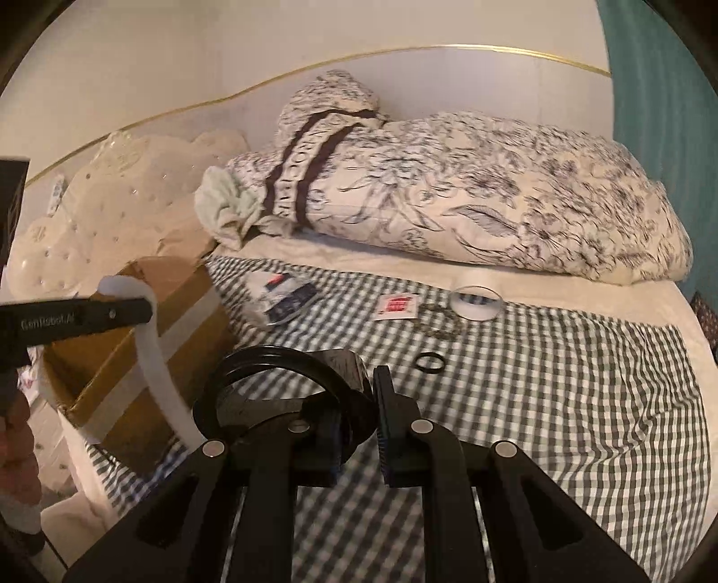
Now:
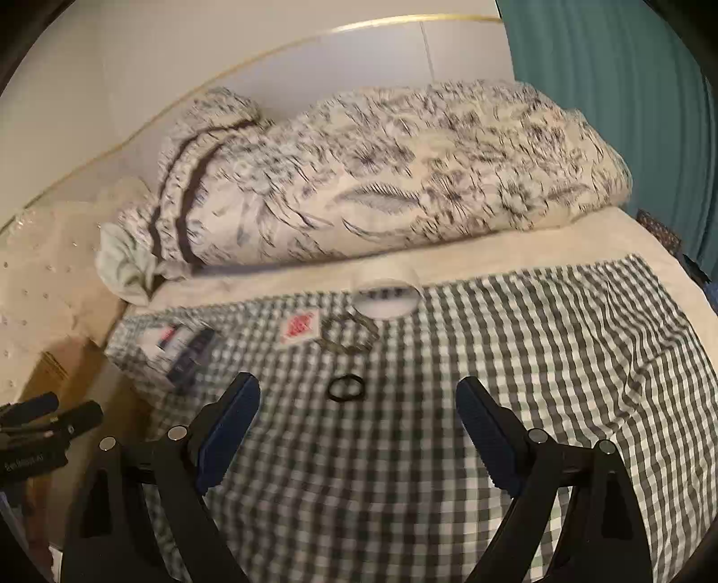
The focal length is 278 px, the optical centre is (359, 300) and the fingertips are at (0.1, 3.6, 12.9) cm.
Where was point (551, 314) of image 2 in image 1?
[596, 351]
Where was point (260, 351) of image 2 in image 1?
[357, 316]
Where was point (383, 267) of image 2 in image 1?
[478, 277]
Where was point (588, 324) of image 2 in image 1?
[621, 368]
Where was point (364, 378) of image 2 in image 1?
[445, 359]
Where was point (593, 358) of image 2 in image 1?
[618, 395]
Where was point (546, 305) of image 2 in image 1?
[594, 343]
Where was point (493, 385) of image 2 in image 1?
[541, 391]
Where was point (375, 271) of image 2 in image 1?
[472, 279]
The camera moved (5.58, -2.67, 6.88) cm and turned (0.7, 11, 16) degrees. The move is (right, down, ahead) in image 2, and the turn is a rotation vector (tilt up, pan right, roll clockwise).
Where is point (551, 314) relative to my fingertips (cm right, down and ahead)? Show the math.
In image 1: (596, 351)
Lens distortion: too large to triangulate
Depth by eye: about 25.2 cm
Right of the camera: about 21.3 cm
Down from the camera: about 1.5 cm
Offset = (right, down, depth) - fingertips = (21.3, 1.5, 25.2) - (0.1, 3.6, 12.9) = (21.2, -2.1, 12.3) cm
Between the fingers? no
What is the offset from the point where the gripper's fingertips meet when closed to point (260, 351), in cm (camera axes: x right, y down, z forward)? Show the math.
In image 1: (357, 316)
Lens distortion: too large to triangulate
Depth by eye: about 33.8 cm
Right of the camera: about -12.8 cm
Down from the camera: about 6.5 cm
Offset = (right, down, depth) - fingertips = (-12.8, 6.5, 33.8) - (0.1, 3.6, 12.9) = (-12.9, 2.9, 20.9) cm
Between the fingers? no
